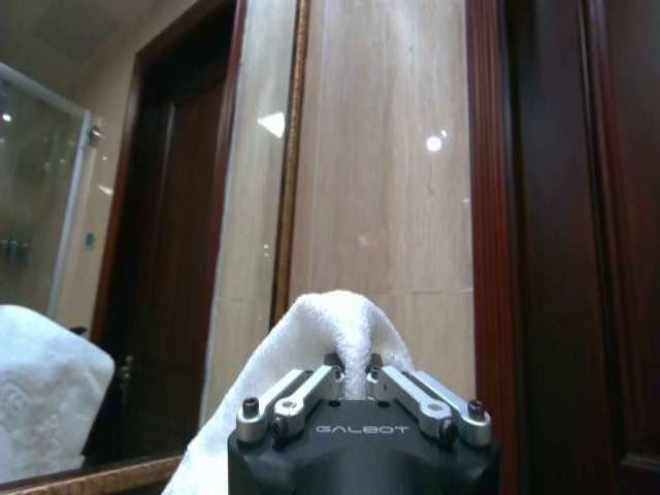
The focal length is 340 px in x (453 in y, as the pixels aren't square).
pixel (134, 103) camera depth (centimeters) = 157.9
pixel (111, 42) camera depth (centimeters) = 197.9
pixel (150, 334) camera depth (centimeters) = 133.5
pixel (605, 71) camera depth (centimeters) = 65.3
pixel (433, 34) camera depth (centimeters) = 77.9
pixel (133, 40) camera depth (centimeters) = 179.1
